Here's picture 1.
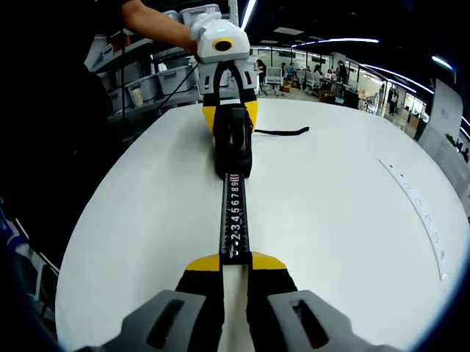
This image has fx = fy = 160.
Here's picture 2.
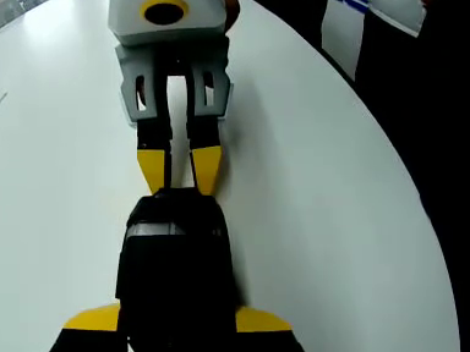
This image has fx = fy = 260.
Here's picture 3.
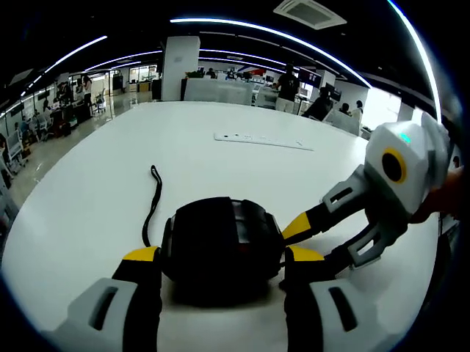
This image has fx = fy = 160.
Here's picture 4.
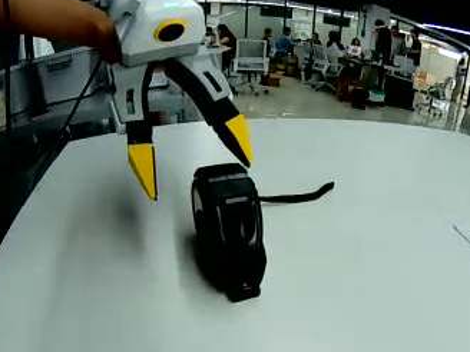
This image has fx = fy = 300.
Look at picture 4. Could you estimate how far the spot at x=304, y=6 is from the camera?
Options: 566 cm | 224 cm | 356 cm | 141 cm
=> 566 cm
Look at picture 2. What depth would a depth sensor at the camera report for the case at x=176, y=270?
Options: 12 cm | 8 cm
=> 8 cm
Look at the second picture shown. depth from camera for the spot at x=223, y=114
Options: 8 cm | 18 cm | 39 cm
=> 18 cm
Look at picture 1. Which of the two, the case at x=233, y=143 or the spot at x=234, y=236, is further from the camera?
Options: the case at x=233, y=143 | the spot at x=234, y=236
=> the case at x=233, y=143
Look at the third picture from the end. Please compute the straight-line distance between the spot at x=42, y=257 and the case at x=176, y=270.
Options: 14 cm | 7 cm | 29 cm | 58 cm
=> 14 cm
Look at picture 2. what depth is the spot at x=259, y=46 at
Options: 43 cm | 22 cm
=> 43 cm
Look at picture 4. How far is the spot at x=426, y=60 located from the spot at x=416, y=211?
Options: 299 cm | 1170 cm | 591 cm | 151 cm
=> 591 cm
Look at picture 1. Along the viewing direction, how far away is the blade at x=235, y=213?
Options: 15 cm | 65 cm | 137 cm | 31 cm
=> 15 cm
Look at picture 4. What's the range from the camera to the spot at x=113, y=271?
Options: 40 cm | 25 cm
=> 25 cm
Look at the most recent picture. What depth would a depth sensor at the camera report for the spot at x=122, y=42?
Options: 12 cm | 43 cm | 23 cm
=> 23 cm
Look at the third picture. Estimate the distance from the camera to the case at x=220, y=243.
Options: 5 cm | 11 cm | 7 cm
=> 7 cm
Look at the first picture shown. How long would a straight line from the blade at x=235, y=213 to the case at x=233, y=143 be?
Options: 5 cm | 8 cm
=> 8 cm
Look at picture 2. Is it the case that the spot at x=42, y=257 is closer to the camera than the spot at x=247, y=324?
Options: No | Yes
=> No
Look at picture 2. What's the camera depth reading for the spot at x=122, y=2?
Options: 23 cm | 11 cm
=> 11 cm
